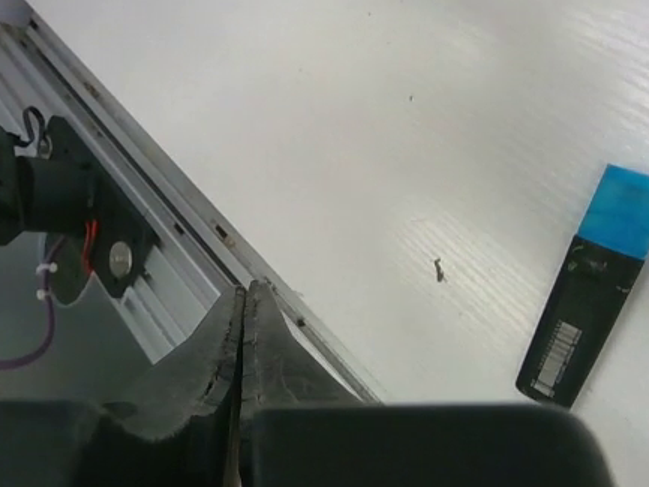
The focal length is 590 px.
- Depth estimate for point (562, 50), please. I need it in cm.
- 26.8 cm
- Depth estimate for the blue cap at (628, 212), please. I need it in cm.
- 24.0 cm
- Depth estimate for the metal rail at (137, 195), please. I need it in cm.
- 45.5 cm
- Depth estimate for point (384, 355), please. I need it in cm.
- 32.2 cm
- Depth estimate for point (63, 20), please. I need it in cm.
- 55.0 cm
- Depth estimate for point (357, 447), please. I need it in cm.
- 3.3 cm
